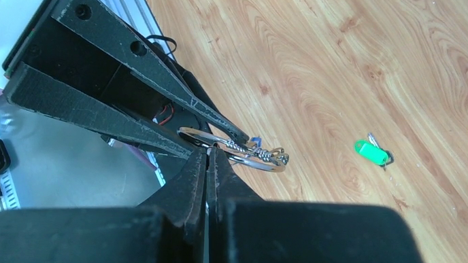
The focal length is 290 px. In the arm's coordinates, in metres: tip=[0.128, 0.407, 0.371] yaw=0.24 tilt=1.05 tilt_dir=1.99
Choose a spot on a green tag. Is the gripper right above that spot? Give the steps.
Green tag: at (369, 151)
Spot straight below the gripper: (270, 159)
Offset right in the image ~ 0.147 m
Offset up in the image ~ 0.008 m
Image right, in the arm's axes = (cos(yaw), sin(yaw)) = (cos(0.24), sin(0.24)) = (0.971, 0.238)
Image up, in the arm's axes = (-sin(yaw), cos(yaw)) = (-0.238, 0.971)
Move = offset right * image right + offset up * image up = 0.147 * (0.971, 0.238) + 0.008 * (-0.238, 0.971) = (0.141, 0.043) m
New position = tip + move = (0.128, 0.407) + (0.141, 0.043) = (0.269, 0.450) m
Length of the move = sqrt(0.141**2 + 0.043**2) = 0.147 m
Lined up (within 0.02 m)? 0.147 >= 0.02, so no
